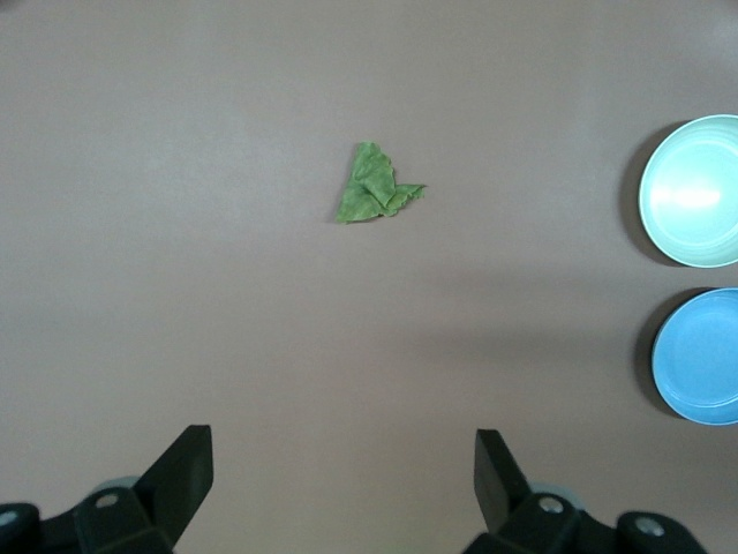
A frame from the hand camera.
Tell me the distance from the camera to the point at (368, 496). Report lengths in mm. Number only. 655
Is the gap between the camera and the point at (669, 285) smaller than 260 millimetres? no
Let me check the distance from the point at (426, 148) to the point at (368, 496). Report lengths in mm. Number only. 505
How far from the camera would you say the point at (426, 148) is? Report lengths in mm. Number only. 600
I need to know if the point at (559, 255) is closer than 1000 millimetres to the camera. yes
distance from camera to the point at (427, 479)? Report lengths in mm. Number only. 652
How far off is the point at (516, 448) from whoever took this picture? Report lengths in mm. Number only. 647
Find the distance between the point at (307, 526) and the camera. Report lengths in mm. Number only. 661
